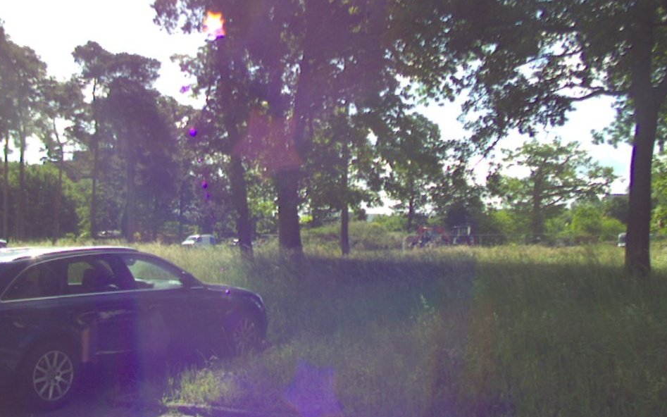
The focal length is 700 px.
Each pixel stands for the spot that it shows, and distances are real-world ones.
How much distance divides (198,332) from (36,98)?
61360mm

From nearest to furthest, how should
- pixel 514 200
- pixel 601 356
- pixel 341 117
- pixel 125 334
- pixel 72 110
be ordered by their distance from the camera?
1. pixel 601 356
2. pixel 125 334
3. pixel 514 200
4. pixel 341 117
5. pixel 72 110

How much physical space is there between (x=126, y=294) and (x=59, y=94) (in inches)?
2390

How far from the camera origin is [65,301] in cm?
610

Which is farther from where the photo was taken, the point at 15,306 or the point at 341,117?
the point at 341,117

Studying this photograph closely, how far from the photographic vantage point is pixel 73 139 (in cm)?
6431

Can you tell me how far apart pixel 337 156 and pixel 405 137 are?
9.81 feet

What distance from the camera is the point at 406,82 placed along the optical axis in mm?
33128

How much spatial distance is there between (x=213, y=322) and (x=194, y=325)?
0.31 m

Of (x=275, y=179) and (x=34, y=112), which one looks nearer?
(x=275, y=179)

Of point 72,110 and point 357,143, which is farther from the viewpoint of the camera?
point 72,110

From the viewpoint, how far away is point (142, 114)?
60816mm

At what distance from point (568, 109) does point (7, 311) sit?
20683 millimetres

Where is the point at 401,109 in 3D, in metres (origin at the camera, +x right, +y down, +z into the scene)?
(2.79, -4.13, 31.53)

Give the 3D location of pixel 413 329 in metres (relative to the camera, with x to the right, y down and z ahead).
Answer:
(0.89, 1.35, 8.35)

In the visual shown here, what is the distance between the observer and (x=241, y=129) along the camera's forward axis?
29.5 meters

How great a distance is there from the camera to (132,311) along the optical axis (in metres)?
6.67

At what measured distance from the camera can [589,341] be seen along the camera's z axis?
22.0ft

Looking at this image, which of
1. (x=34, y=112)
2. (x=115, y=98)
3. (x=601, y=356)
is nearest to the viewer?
(x=601, y=356)

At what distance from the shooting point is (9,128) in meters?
57.7

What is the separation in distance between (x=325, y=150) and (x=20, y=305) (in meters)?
27.1

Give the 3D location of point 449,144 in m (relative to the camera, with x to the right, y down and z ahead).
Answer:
(3.59, -1.97, 23.52)

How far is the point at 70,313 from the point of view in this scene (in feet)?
20.1
